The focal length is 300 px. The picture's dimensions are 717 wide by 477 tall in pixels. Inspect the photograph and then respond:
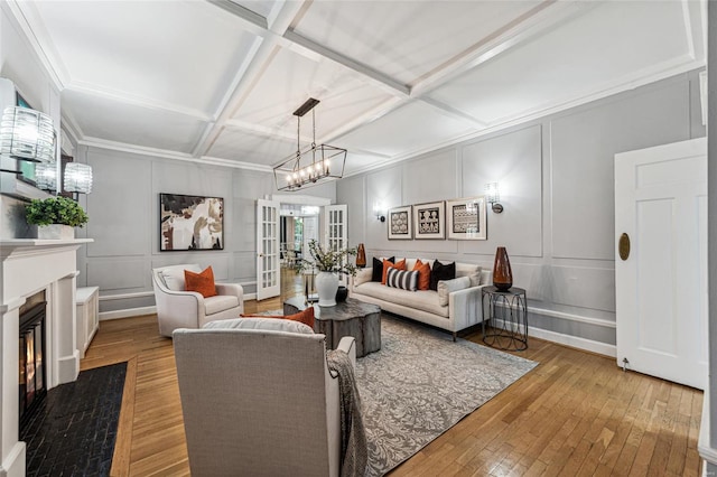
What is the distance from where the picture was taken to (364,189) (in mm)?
6258

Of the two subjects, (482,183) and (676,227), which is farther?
(482,183)

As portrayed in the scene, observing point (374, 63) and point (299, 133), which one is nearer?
point (374, 63)

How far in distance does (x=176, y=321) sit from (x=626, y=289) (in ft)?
15.4

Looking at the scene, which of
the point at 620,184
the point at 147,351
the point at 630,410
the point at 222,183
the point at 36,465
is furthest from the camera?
the point at 222,183

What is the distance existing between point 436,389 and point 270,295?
4.16 m

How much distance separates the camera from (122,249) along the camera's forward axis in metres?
4.58

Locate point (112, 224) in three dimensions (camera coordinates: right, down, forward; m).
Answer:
(-3.72, -0.21, 4.51)

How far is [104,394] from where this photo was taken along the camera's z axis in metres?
2.37

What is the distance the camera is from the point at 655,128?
2.72m

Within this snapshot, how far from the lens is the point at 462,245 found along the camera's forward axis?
14.4 feet

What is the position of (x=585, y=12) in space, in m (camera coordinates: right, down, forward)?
(1.51, -1.50, 1.98)

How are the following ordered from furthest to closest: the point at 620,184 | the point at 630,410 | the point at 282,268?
1. the point at 282,268
2. the point at 620,184
3. the point at 630,410

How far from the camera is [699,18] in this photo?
79.0 inches

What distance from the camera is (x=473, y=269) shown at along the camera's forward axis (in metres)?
3.94

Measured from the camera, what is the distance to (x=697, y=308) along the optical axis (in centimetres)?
234

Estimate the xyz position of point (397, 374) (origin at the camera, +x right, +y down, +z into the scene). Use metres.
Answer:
(0.34, 1.21, 2.64)

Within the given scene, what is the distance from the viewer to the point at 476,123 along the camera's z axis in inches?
150

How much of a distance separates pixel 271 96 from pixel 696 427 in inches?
165

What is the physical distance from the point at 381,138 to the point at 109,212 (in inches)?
167

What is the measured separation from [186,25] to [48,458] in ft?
9.29

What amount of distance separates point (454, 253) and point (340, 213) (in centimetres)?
305

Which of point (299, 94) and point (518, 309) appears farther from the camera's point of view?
point (518, 309)
